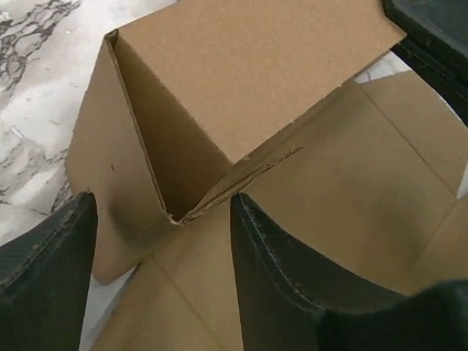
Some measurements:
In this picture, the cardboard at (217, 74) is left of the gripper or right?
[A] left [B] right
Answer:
B
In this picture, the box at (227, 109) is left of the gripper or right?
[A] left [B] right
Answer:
B
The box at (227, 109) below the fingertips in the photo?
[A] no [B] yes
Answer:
A
